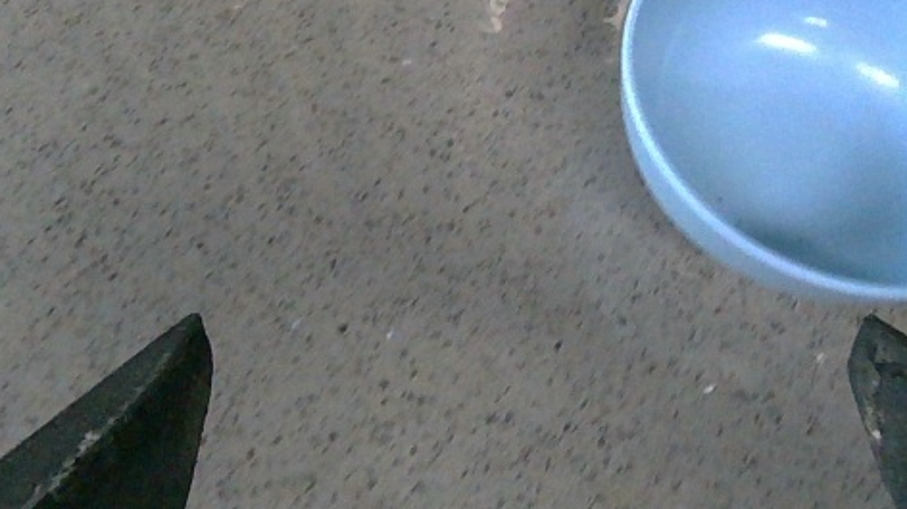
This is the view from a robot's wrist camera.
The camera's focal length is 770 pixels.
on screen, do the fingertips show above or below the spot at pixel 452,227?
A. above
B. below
B
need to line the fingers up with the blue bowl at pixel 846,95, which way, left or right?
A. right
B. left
A
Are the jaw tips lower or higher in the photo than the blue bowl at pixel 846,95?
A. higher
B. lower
B
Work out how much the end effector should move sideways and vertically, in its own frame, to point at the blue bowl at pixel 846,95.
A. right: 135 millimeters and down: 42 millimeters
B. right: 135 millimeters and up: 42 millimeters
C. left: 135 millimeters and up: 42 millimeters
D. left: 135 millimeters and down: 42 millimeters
A
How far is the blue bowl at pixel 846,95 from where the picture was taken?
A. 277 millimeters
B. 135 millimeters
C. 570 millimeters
A
